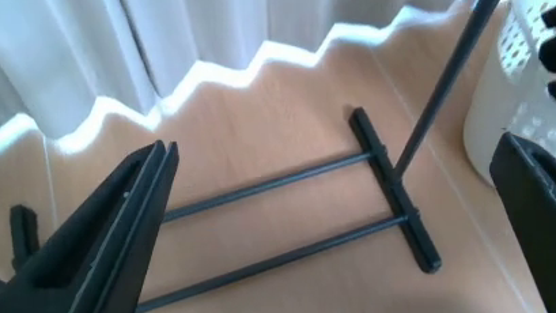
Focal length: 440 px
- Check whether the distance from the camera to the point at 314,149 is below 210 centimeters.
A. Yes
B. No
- A.
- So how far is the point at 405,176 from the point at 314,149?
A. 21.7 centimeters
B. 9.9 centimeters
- A.
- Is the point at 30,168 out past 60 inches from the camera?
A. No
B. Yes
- A.
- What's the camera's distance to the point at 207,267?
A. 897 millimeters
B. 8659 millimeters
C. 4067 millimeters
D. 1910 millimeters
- A.
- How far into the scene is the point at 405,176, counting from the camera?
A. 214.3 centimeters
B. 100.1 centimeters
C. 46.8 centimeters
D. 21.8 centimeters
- B.
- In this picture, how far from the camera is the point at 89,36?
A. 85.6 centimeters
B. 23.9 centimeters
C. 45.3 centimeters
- A.
